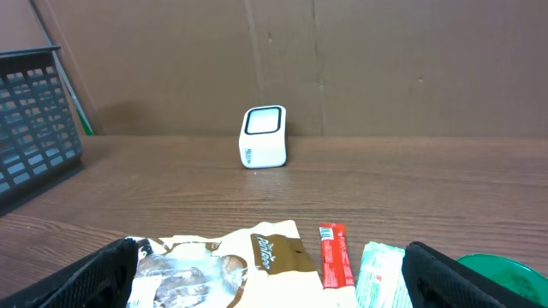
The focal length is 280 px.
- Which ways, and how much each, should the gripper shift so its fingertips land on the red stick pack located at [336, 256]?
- Roughly 68 mm right, 152 mm down and 152 mm forward.
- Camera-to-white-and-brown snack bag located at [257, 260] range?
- 295 mm from the camera.
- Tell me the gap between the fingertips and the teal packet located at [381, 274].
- I'd put it at 211 mm.
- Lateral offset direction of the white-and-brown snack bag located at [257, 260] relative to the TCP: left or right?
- Easy: left.
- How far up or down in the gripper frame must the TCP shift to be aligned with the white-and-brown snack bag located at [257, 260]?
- Roughly 155 mm down.
